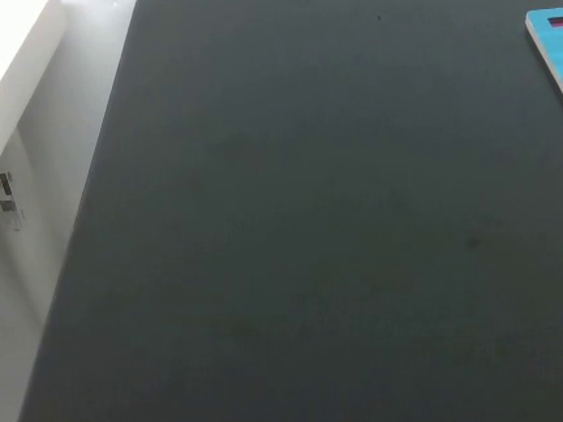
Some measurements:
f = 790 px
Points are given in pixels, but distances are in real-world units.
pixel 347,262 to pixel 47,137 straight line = 43.8 cm
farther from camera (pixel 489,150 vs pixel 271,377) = Pixel 489,150
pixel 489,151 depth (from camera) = 44.7 cm
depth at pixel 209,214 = 42.3 cm
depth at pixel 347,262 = 38.7 cm
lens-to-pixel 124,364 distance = 34.8 cm
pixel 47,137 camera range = 73.9 cm
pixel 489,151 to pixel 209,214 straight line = 16.3 cm
